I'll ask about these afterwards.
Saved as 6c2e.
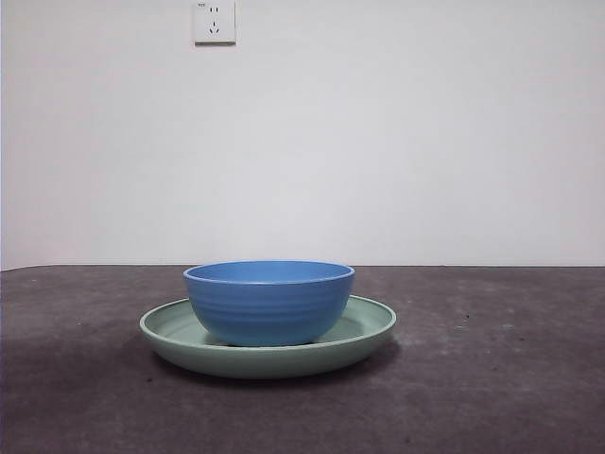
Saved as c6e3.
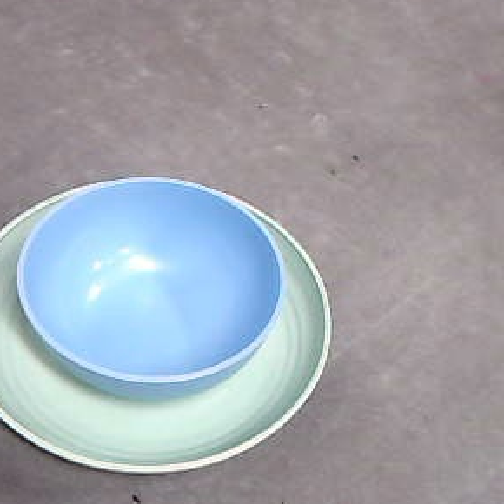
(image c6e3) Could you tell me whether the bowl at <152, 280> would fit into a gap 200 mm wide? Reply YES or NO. YES
